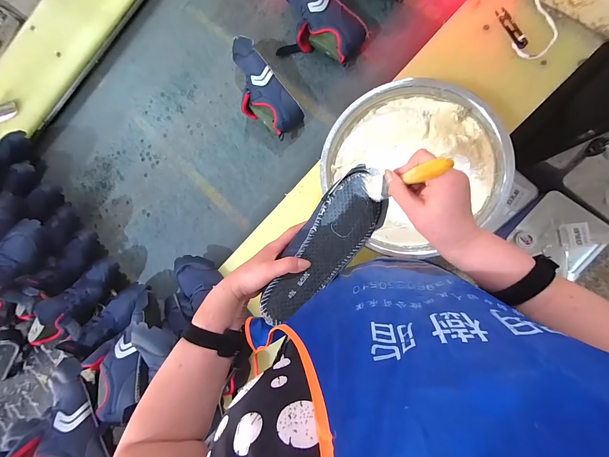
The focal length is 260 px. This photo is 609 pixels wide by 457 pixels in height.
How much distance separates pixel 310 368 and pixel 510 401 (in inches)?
5.16

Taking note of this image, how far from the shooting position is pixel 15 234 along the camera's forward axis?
2.021 ft

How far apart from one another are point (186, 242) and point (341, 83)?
607 mm

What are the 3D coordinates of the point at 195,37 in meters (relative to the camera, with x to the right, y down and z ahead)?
(-0.317, -0.558, 0.755)

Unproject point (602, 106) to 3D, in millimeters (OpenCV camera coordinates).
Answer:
(1289, -525, 1117)

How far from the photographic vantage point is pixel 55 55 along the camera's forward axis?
797mm

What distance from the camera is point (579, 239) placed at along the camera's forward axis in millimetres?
862

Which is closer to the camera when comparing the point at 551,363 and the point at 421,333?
the point at 551,363

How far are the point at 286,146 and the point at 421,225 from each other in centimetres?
47.7

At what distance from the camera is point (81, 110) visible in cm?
84.8

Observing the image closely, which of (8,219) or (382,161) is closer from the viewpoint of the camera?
(382,161)

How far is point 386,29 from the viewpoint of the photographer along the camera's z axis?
66.3 cm

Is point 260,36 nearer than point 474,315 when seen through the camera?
No

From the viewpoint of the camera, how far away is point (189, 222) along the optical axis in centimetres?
73.9

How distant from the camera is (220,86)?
0.74 m

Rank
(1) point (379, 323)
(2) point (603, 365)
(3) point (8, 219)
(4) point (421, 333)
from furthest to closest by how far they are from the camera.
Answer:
(3) point (8, 219), (1) point (379, 323), (4) point (421, 333), (2) point (603, 365)

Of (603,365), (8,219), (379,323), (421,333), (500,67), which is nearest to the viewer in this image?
(603,365)

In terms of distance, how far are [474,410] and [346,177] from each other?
308mm

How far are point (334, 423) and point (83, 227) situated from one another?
0.94 meters

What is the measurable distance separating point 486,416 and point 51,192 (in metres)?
1.04

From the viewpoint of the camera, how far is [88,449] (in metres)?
0.48

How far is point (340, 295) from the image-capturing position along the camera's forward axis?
1.046 feet

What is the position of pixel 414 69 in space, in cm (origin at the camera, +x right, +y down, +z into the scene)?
(25.6, -36.9, 60.1)
